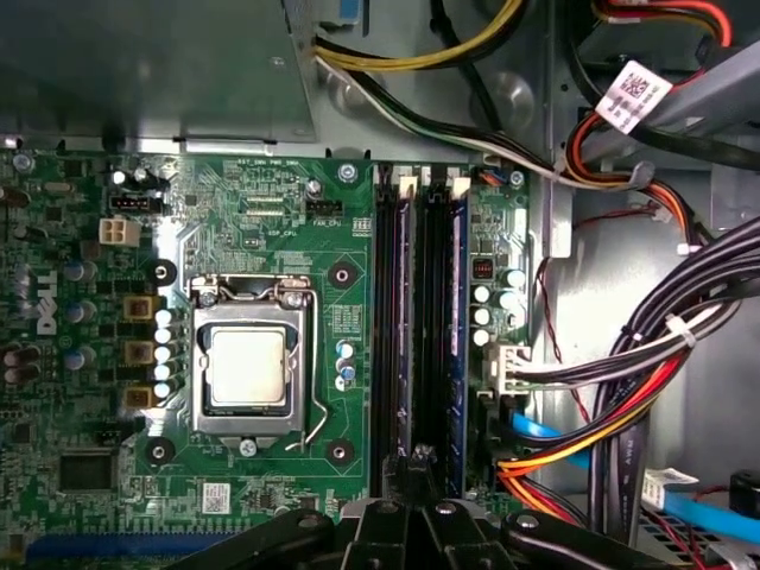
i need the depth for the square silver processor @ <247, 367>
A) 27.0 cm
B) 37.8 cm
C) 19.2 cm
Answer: C
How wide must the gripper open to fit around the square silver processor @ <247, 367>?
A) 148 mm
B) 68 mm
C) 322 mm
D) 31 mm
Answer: D
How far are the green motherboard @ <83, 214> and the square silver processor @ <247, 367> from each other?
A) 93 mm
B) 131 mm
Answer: A
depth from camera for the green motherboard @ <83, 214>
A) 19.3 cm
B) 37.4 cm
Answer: A
